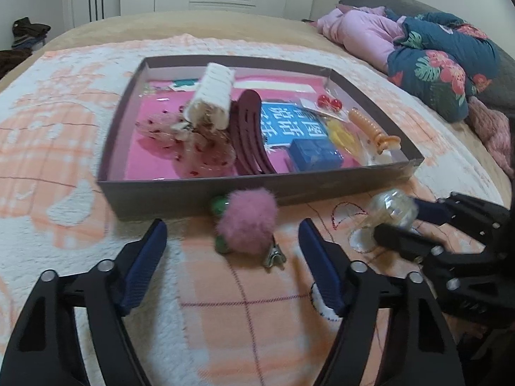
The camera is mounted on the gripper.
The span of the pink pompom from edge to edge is 1.1 in.
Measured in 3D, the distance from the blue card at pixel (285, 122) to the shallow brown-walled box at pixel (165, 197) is 6.4 in.
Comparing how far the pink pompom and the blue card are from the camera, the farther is the blue card.
